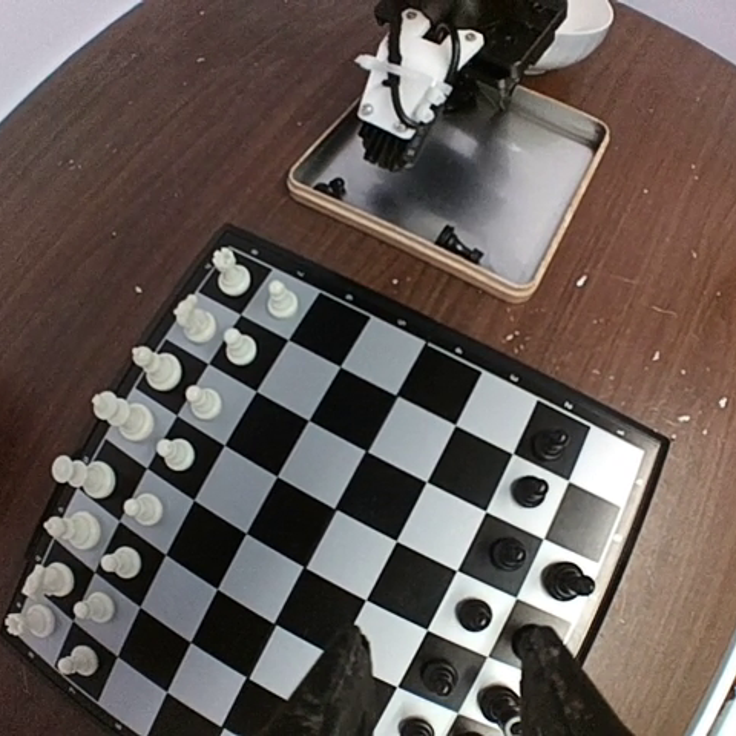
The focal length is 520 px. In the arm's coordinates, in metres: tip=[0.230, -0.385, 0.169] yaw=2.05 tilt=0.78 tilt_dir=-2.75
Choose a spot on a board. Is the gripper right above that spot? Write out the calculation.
Board: at (344, 497)
Where the gripper would land: (419, 603)
Error right in the picture: about -0.036 m
Error up in the picture: about 0.049 m
Picture right, in the arm's axes = (cos(yaw), sin(yaw)) = (cos(2.05), sin(2.05)) = (-0.461, 0.887)
Picture up, in the arm's axes = (-sin(yaw), cos(yaw)) = (-0.887, -0.461)
Move = error right * picture right + error up * picture up = -0.036 * (-0.461, 0.887) + 0.049 * (-0.887, -0.461) = (-0.027, -0.055) m
New position = tip + move = (0.230, -0.385) + (-0.027, -0.055) = (0.203, -0.440) m
Distance to move = sqrt((-0.027)^2 + (-0.055)^2) = 0.061 m
Lined up (within 0.02 m)? 0.061 >= 0.02, so no
